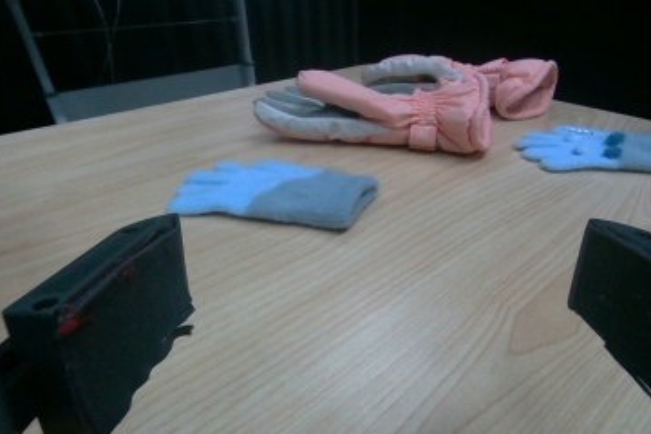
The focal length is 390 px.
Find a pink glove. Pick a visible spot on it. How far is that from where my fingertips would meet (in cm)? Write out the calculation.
Where the fingertips would meet: pixel (375, 243), depth: about 11.4 cm
Pink glove: pixel (335, 111), depth: about 34.4 cm
Forward = object depth - fingertip depth = 34.4 - 11.4 = 23.0 cm
Right of the fingertips: about -1.5 cm
Down from the fingertips: about -10.1 cm
Straight-line distance = sqrt(forward^2 + right^2 + down^2) = sqrt(23.0^2 + (-1.5)^2 + (-10.1)^2) = 25.2 cm
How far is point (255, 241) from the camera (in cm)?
22.9
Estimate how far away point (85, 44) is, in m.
1.385
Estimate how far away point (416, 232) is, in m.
0.235
